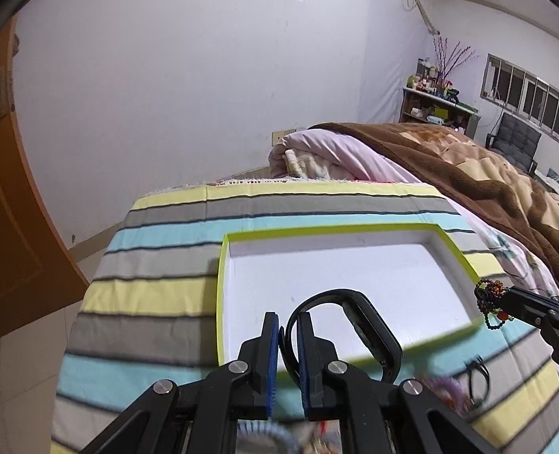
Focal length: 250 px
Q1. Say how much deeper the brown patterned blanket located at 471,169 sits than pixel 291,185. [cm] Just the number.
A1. 19.6

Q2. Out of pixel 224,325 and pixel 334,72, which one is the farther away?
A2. pixel 334,72

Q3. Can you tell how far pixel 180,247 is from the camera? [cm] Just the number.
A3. 29.0

